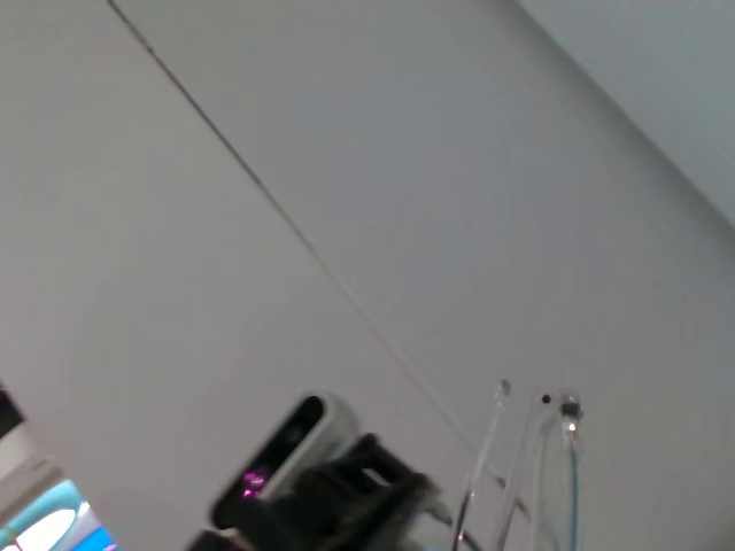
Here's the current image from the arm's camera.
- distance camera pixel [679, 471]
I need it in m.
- 0.73m
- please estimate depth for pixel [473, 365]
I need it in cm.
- 75cm
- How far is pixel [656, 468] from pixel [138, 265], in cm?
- 60cm
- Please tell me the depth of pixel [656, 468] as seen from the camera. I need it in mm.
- 727mm
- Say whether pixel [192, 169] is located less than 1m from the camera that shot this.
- yes
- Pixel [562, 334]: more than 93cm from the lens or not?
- no
